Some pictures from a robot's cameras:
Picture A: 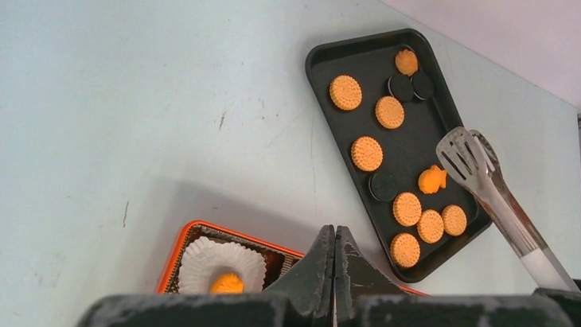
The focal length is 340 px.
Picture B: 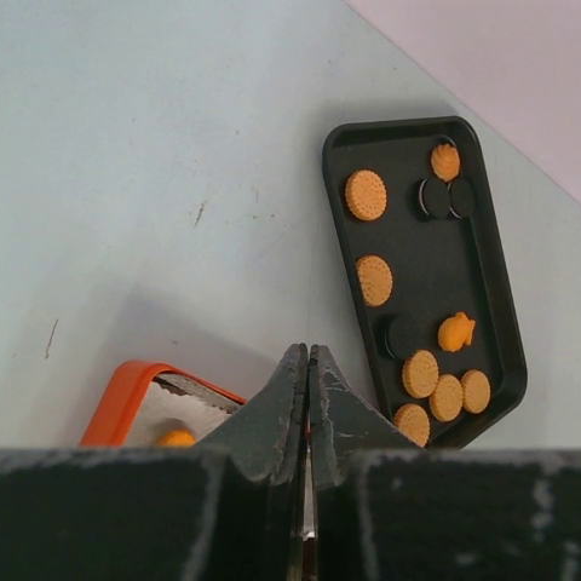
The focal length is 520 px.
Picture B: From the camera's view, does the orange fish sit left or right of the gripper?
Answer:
right
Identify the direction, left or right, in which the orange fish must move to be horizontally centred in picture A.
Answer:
left
